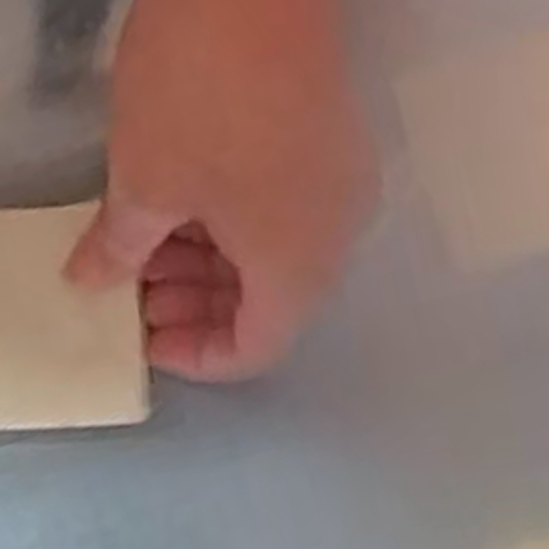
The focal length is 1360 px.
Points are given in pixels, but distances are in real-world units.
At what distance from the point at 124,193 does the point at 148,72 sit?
2.11 inches

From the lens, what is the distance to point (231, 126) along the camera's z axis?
368 millimetres

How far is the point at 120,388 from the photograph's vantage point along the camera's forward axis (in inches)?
18.54

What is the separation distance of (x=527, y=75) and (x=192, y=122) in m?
0.189

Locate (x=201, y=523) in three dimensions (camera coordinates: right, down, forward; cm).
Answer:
(-2.6, 9.0, 48.6)

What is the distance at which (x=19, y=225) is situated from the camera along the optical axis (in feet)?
1.558

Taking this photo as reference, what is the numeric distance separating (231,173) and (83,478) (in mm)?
155

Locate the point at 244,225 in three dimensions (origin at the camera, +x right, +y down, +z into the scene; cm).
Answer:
(-0.9, -1.4, 39.7)

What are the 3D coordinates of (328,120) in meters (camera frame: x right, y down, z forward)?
(0.015, -0.043, 0.387)

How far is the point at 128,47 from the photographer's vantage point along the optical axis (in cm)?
37.4

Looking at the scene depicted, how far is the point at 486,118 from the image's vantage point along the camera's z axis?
51.4 centimetres

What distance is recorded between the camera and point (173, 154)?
380mm

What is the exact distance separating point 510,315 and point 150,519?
0.492 feet

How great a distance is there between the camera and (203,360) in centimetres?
45.6

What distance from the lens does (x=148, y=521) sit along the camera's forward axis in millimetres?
484

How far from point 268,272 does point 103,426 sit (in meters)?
0.114

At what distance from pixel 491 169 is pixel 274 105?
0.532ft

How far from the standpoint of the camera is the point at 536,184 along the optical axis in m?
0.512
